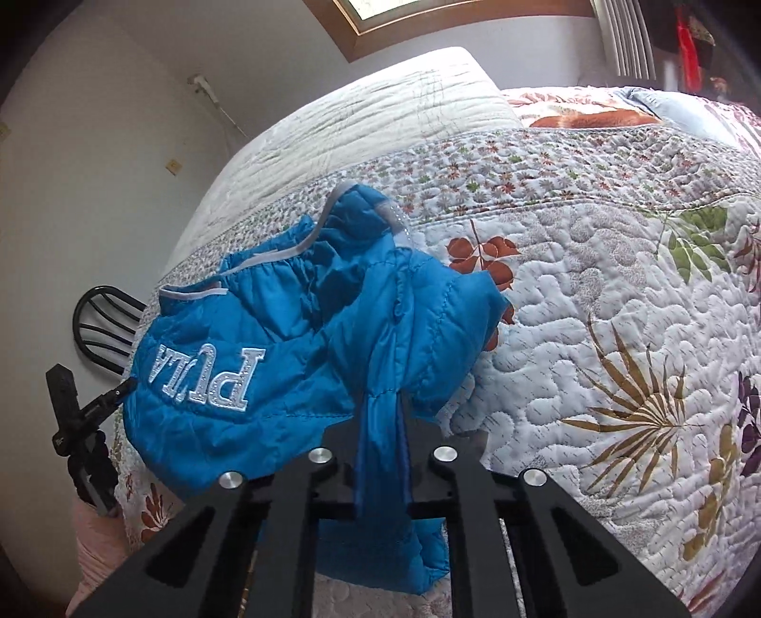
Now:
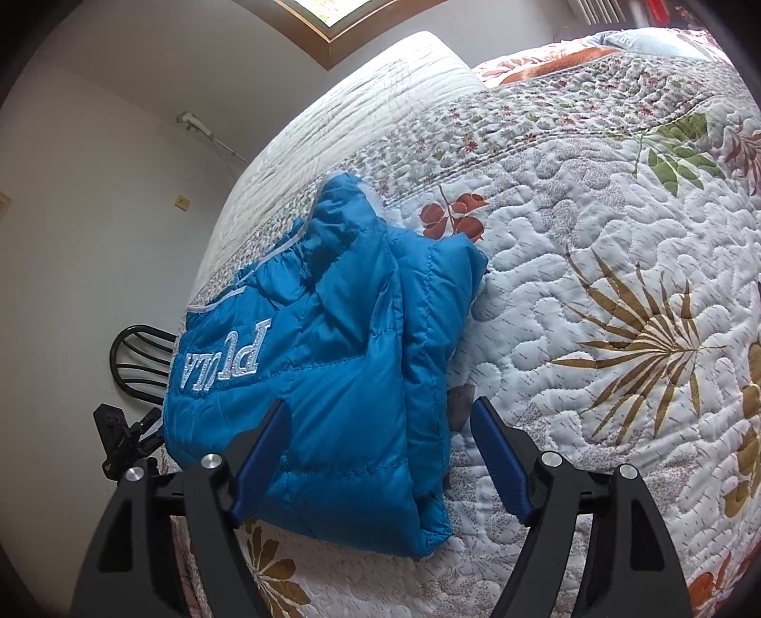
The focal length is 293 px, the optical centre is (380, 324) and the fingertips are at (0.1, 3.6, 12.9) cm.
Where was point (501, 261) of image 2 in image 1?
[526, 316]
